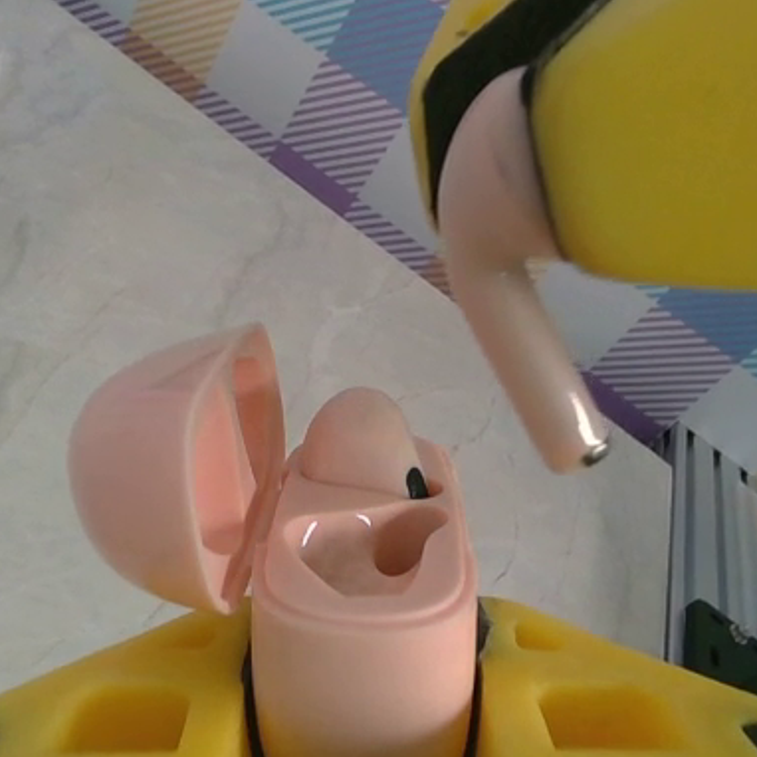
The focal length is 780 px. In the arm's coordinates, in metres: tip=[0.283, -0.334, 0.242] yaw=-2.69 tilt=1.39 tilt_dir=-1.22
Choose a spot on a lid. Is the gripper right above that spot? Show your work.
Lid: pixel (179, 442)
Where the gripper would land: (366, 645)
Offset right in the picture ~ -0.033 m
Offset up in the picture ~ -0.008 m (measured parallel to the ground, though from here the point appears above the landing spot)
Picture right, in the arm's axes = (cos(yaw), sin(yaw)) = (cos(-2.69), sin(-2.69)) = (-0.900, -0.436)
Picture up, in the arm's axes = (-sin(yaw), cos(yaw)) = (0.436, -0.900)
Move = offset right * picture right + offset up * picture up = -0.033 * (-0.900, -0.436) + (-0.008) * (0.436, -0.900) = (0.026, 0.022) m
Target = tip + move = (0.283, -0.334) + (0.026, 0.022) = (0.309, -0.312) m
Length of the move = sqrt(0.026**2 + 0.022**2) = 0.034 m
Lined up (within 0.02 m)? 0.034 >= 0.02, so no
